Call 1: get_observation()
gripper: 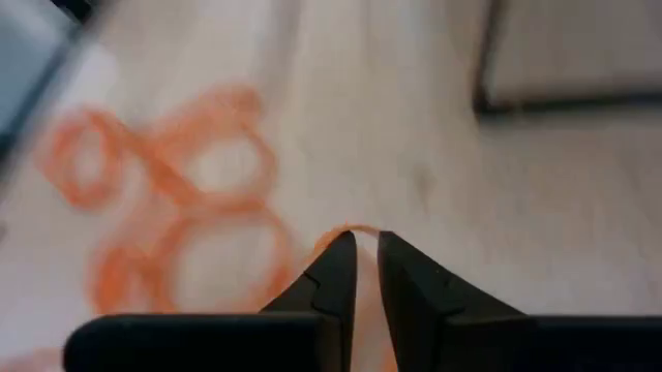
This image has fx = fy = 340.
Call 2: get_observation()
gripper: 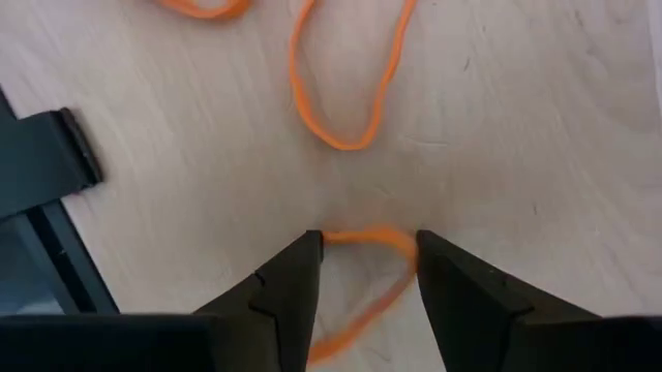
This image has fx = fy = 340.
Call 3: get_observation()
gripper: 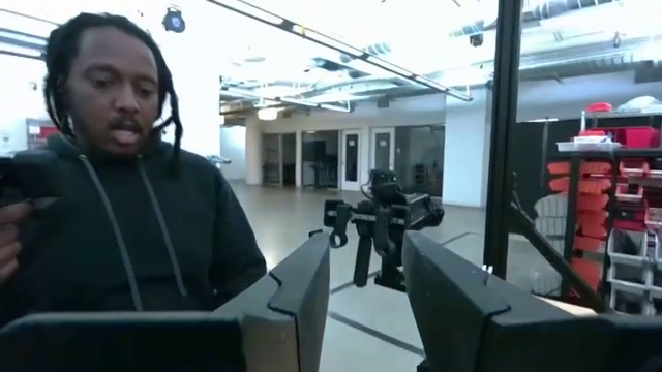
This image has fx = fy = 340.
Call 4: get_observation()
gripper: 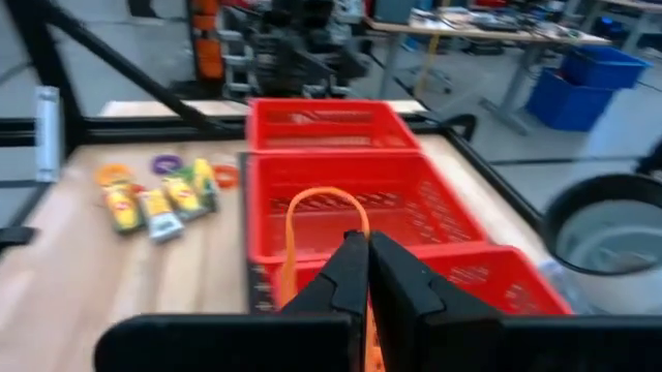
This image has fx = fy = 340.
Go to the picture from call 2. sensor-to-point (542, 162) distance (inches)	4
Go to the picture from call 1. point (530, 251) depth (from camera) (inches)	5
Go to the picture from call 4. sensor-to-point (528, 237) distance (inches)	21
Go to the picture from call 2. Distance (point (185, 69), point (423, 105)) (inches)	3
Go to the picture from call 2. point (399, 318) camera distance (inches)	5
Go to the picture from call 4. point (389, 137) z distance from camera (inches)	14
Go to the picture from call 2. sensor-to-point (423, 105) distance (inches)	4
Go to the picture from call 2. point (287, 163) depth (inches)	4
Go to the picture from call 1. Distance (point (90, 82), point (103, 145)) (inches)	3
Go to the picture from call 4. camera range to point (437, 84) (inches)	136
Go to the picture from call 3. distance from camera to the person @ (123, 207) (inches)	23
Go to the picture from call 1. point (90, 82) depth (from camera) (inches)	11
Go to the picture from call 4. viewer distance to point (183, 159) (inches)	24
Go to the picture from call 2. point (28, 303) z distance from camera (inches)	4
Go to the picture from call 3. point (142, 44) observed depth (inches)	23
